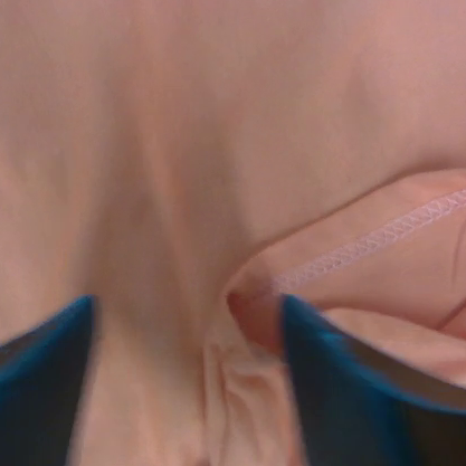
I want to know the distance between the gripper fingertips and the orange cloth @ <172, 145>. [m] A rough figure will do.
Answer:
Looks like 0.05 m.
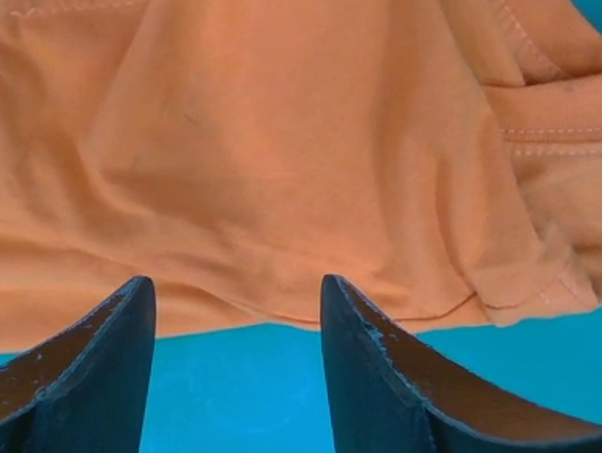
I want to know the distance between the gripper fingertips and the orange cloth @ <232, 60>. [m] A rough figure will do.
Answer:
Looks like 0.08 m.
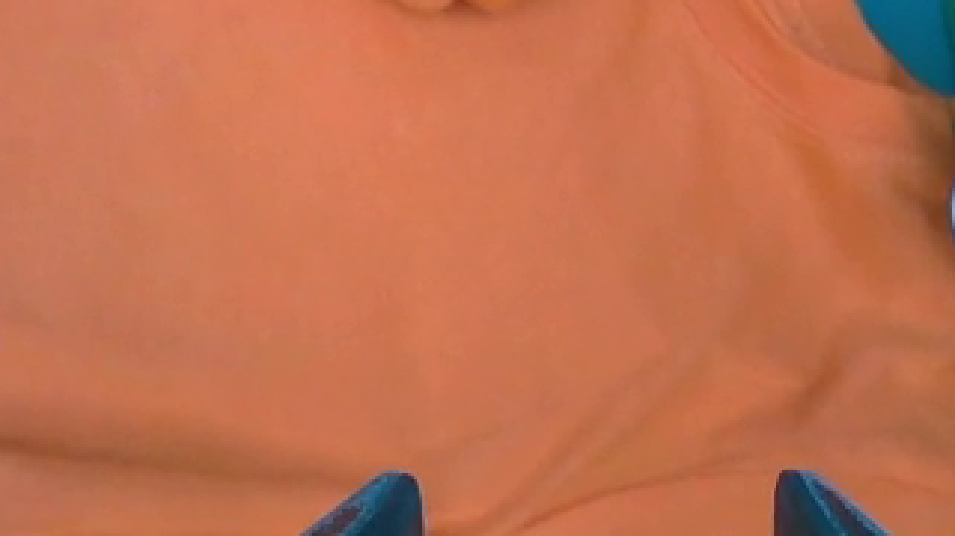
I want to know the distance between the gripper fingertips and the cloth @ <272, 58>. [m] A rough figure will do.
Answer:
Looks like 0.22 m.
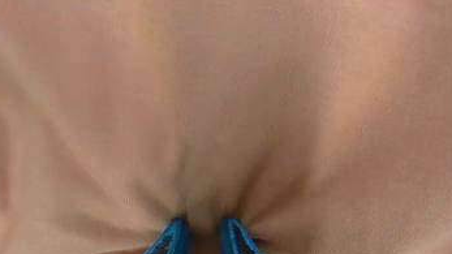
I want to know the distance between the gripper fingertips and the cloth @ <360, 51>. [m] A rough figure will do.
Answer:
Looks like 0.07 m.
